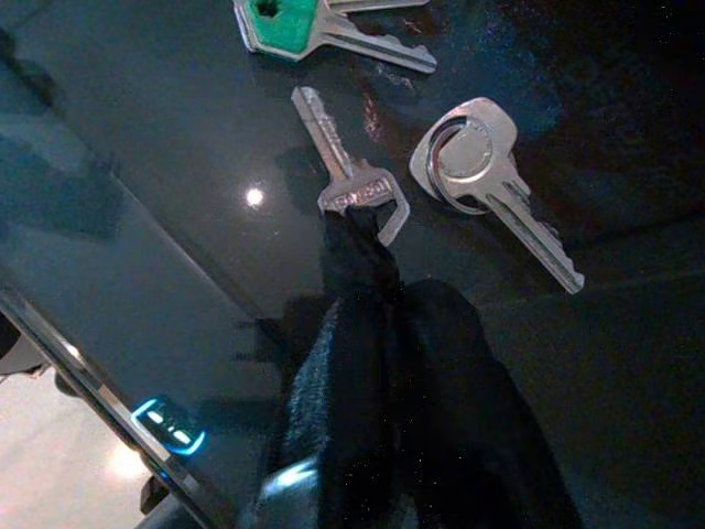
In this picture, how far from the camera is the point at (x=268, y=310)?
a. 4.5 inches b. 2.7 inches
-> a. 4.5 inches
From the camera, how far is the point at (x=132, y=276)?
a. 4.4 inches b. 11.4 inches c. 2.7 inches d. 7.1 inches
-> a. 4.4 inches
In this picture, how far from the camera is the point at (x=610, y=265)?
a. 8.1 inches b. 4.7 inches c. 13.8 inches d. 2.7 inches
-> b. 4.7 inches
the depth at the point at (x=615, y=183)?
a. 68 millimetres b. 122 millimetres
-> b. 122 millimetres
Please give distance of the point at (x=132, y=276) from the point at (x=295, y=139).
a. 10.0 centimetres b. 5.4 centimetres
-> b. 5.4 centimetres
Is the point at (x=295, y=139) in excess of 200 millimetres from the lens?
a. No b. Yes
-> a. No
